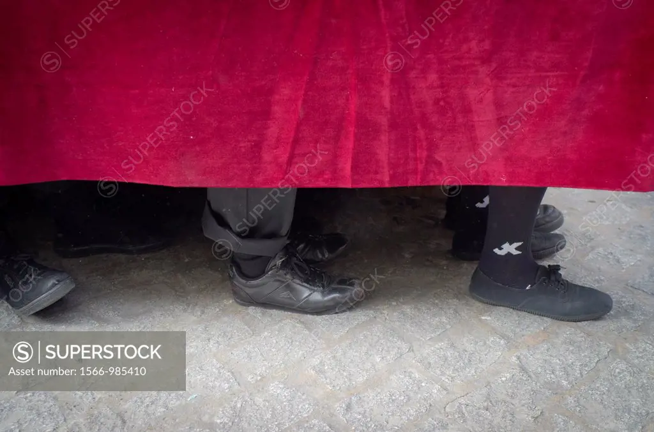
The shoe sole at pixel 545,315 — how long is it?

I make the shoe sole at pixel 545,315 about 0.27 m.

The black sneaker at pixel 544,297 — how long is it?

I make the black sneaker at pixel 544,297 about 0.28 m.

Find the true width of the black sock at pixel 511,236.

I'd put it at 0.09 m.

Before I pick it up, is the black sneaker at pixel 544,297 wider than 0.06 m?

Yes

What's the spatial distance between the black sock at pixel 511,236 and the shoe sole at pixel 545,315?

Just about 0.17 m.

